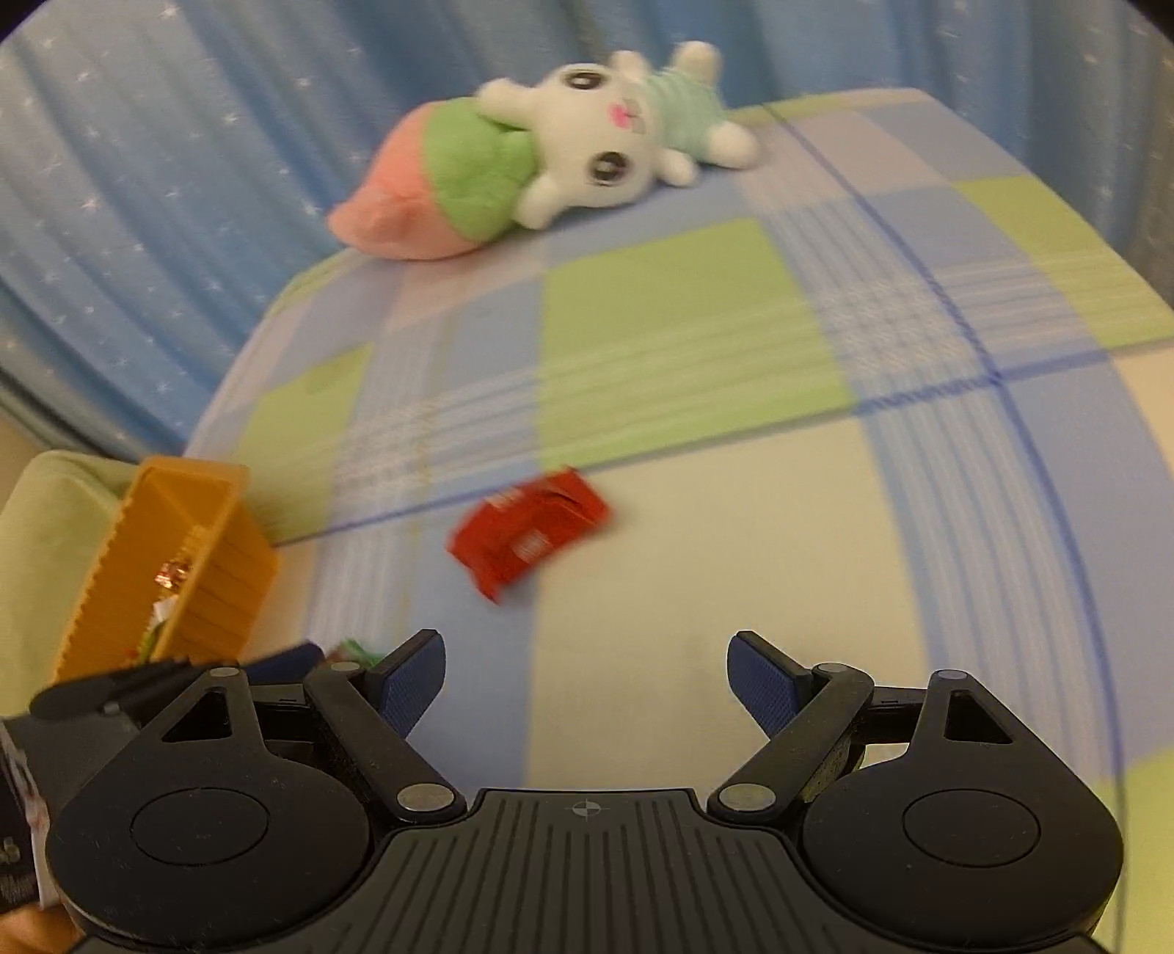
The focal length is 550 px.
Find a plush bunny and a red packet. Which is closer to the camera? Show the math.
Plush bunny: pixel (621, 127), depth ≈ 32.0 cm
Red packet: pixel (523, 525), depth ≈ 22.5 cm
Comparison: 22.5 < 32.0
Answer: red packet
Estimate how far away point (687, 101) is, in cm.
32.5
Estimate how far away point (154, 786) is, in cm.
4.6
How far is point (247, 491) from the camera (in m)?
0.373
